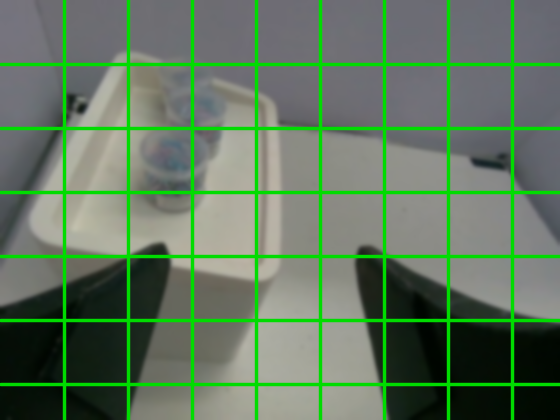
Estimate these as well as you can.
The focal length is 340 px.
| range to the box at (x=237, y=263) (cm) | 30 |
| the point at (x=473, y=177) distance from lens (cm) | 88 |
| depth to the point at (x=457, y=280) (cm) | 66 |
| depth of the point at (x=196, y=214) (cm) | 32 |
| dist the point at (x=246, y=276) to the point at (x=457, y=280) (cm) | 53 |
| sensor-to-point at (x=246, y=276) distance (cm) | 29 |
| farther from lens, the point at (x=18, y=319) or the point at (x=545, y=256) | point at (x=545, y=256) |
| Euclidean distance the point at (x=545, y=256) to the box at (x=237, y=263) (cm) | 79 |
